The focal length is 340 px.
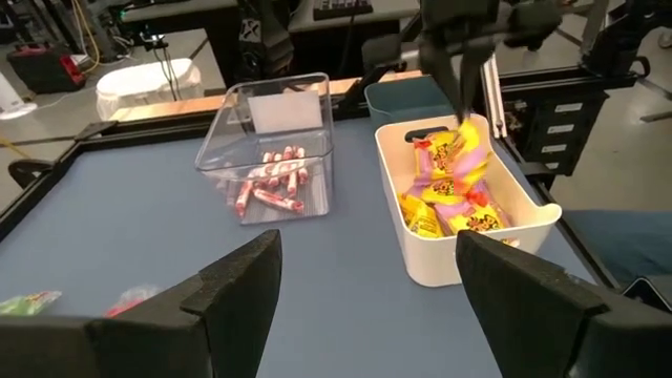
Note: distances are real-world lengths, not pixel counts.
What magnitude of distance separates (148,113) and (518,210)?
71.5cm

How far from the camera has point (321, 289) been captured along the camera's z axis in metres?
0.35

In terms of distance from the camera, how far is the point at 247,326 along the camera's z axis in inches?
3.06

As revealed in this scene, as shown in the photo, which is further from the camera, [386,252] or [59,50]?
[59,50]

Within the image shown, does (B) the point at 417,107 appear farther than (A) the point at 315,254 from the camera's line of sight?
Yes

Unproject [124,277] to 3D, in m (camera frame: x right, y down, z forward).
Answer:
(-0.251, 0.100, 0.395)

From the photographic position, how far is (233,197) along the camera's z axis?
40.0cm

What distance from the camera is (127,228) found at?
1.512ft

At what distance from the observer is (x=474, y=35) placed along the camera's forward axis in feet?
1.07

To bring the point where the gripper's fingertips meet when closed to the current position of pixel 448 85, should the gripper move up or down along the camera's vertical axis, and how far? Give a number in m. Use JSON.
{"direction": "up", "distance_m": 0.130}

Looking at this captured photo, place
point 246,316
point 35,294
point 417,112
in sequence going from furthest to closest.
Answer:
point 417,112, point 35,294, point 246,316

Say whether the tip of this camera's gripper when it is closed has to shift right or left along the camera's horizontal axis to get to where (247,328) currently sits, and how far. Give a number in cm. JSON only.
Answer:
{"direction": "left", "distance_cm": 3.1}

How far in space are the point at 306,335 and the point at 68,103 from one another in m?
3.94

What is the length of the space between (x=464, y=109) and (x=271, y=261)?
0.32 metres

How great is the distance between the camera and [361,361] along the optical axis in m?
0.29

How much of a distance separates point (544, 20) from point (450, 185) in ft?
0.61

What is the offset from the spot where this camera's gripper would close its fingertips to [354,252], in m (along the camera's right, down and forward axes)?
(0.007, 0.049, 0.276)

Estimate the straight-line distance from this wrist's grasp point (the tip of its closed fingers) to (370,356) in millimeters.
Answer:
225

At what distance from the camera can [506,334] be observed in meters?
0.08

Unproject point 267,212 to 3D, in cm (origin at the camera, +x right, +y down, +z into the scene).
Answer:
(-8.8, 2.5, 41.8)

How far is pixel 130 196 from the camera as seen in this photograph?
51.5 centimetres

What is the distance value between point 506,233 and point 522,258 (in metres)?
0.23

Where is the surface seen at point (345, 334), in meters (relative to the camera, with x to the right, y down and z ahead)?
(0.007, 0.132, 0.314)

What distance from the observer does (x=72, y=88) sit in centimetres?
335.7

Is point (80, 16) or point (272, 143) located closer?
point (272, 143)

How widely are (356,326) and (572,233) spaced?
0.842 feet

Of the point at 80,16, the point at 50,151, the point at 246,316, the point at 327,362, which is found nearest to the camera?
the point at 246,316
